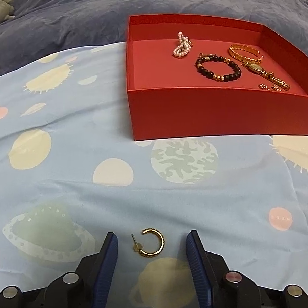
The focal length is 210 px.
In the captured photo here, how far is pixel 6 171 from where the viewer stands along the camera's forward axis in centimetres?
15.2

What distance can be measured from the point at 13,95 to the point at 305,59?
400 mm

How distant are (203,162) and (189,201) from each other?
3.5 cm

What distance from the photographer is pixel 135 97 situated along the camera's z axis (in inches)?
5.45

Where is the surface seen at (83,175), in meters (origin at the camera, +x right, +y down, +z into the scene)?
(-0.052, 0.015, 0.148)

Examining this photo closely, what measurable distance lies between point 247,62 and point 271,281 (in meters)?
0.278

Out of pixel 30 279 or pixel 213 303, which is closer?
pixel 213 303

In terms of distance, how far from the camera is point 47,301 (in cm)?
5.3

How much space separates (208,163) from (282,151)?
7.7 cm

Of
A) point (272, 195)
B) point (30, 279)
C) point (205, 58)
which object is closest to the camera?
point (30, 279)

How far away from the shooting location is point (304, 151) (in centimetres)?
16.6

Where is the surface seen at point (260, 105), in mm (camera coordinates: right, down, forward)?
(82, -41, 147)

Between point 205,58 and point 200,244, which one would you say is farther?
point 205,58

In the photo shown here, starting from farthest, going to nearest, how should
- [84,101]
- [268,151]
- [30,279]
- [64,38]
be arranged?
[64,38] → [84,101] → [268,151] → [30,279]

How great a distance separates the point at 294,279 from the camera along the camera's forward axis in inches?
3.76

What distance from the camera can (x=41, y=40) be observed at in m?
0.603

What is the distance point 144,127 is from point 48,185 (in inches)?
3.37

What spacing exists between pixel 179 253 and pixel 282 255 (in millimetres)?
71

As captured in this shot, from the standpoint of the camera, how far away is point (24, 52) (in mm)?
610

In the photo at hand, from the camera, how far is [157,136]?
6.64 inches

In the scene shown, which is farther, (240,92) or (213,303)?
(240,92)

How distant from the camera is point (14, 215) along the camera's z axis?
12.6 centimetres

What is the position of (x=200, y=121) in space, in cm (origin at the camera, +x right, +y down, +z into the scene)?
(3.5, -2.6, 15.9)
